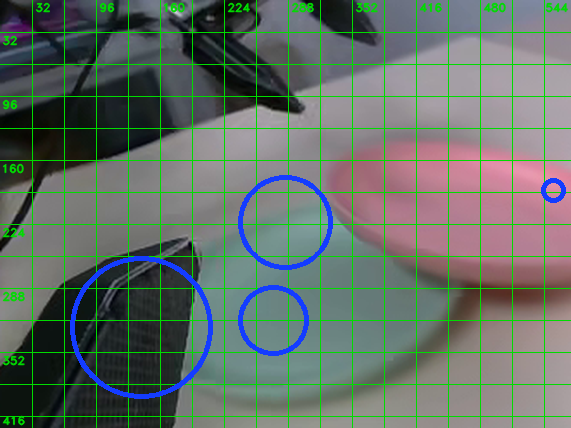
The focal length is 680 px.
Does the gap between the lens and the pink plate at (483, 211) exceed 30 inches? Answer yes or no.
No
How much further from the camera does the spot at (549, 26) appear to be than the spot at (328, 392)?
The depth gap between the spot at (328, 392) and the farther spot at (549, 26) is 18.8 inches.
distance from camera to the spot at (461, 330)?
The distance from the camera to the spot at (461, 330) is 14.3 inches.
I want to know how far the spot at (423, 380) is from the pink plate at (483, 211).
Between the spot at (423, 380) and the pink plate at (483, 211), the distance is 6.6 inches.
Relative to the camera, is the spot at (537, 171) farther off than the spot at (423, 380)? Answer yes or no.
Yes
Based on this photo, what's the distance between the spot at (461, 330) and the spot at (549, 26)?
The spot at (461, 330) and the spot at (549, 26) sit about 23.6 inches from each other.
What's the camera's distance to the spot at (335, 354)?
The range from the camera to the spot at (335, 354) is 14.6 inches.
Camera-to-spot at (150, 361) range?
The spot at (150, 361) has a depth from the camera of 3.2 inches.
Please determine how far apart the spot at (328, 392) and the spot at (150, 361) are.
A straight line from the spot at (328, 392) to the spot at (150, 361) would be 10.9 inches long.
